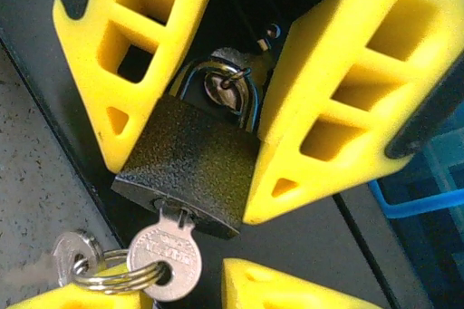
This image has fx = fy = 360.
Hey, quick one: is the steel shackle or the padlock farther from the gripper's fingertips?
the steel shackle

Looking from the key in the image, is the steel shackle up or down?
up

